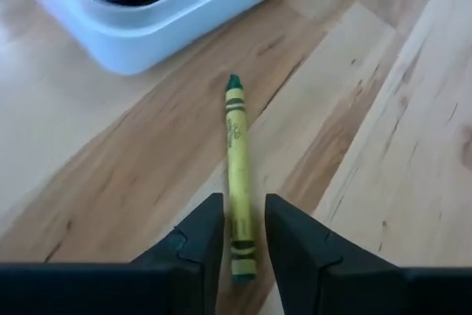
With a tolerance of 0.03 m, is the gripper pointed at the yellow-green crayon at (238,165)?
Yes.

